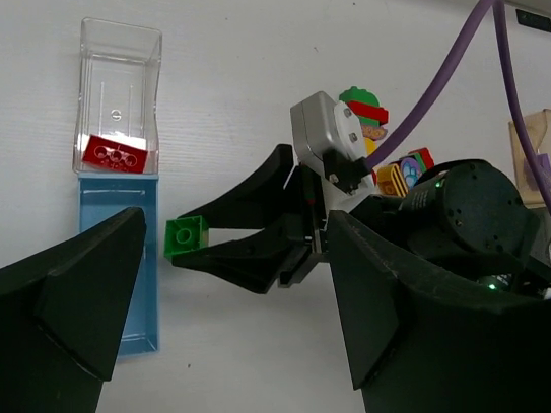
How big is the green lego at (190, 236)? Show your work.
Actual size ≈ 3.5 cm
Opposite edges: (165, 241), (207, 234)
Apparent size = sqrt((207 - 165)^2 + (241 - 234)^2) = 43 px
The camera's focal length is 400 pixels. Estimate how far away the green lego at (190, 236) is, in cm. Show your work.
Depth = focal length * actual size / apparent size = 400 * 3.5 / 43 = 32.6 cm
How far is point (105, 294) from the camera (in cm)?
11.3
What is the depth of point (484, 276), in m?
0.258
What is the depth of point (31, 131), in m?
0.423
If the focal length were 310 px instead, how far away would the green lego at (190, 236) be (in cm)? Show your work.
Depth = focal length * actual size / apparent size = 310 * 3.5 / 43 = 25.2 cm
